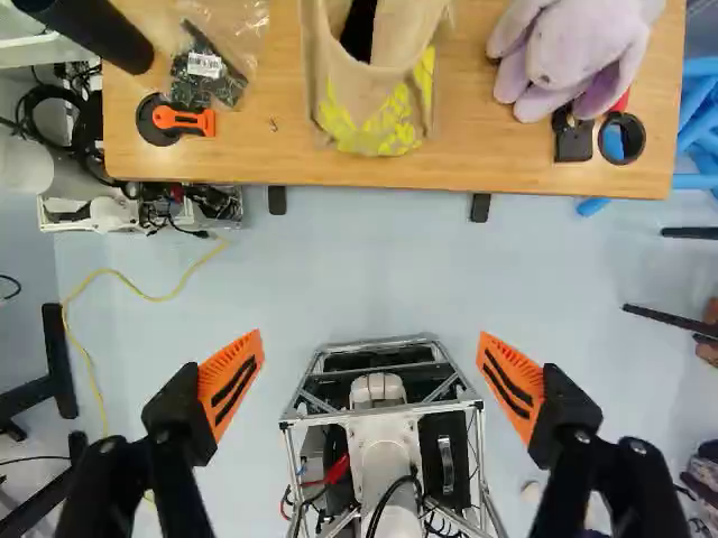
Depth-wise, of the surface at [150, 249] and the surface at [287, 81], the nearer is the surface at [287, 81].
From where the picture was taken, the surface at [316, 331] is about 1.27m away.
The depth of the surface at [528, 353] exceeds that of the surface at [181, 413] by 1.18m.
